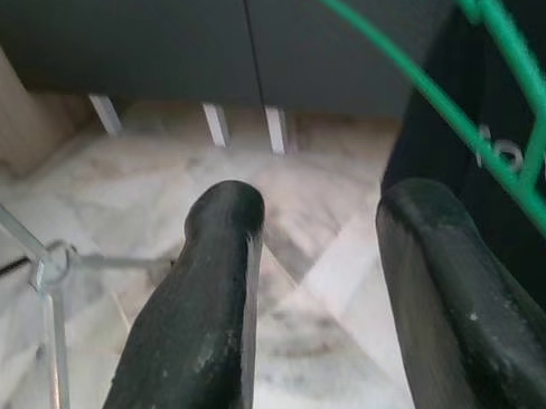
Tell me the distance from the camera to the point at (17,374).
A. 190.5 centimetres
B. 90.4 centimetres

B

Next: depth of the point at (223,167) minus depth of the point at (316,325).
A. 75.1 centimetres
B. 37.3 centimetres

B

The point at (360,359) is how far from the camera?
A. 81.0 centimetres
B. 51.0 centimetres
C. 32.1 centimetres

A

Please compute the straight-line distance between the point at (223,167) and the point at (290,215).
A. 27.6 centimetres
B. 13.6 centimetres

A

